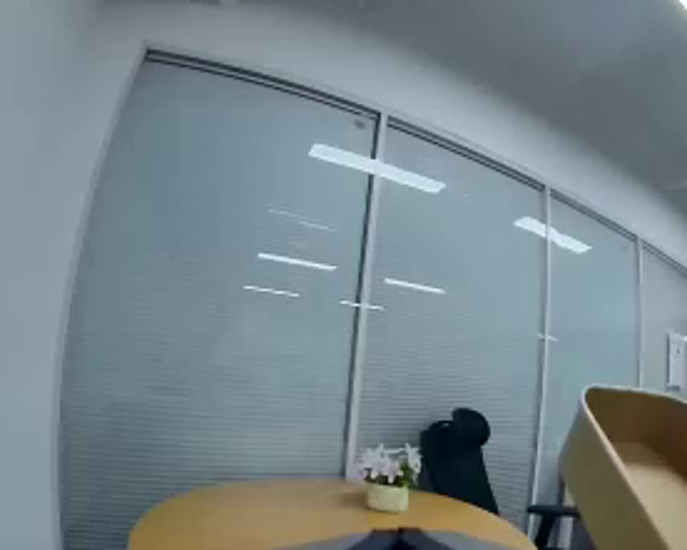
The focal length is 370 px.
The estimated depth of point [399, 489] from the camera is 0.93 m.
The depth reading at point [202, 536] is 0.67 m.
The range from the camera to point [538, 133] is 2.08 m.
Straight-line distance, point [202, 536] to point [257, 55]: 1.72 m.
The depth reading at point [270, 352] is 1.33 m.
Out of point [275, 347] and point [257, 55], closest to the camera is point [275, 347].
